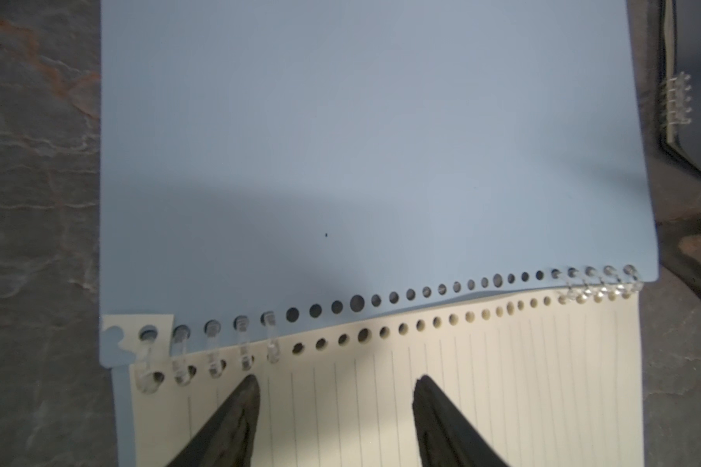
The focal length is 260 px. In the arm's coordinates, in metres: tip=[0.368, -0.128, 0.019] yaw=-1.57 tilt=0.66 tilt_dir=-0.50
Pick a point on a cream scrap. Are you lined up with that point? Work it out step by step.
Cream scrap: at (129, 323)
Going straight down, the gripper lands at: (326, 368)
Error right in the image ≈ -0.069 m
Error up in the image ≈ 0.022 m
Image right, in the arm's axes = (cos(yaw), sin(yaw)) = (cos(-1.57), sin(-1.57)) = (0.001, -1.000)
Image up, in the arm's axes = (-sin(yaw), cos(yaw)) = (1.000, 0.001)
Move = error right × image right + error up × image up = -0.069 × (0.001, -1.000) + 0.022 × (1.000, 0.001) = (0.022, 0.069) m
Goal = tip + move = (0.368, -0.128) + (0.022, 0.069) = (0.390, -0.059) m
Length of the move = √(0.022² + 0.069²) = 0.072 m
Lined up (within 0.02 m)? 0.072 ≥ 0.02, so no
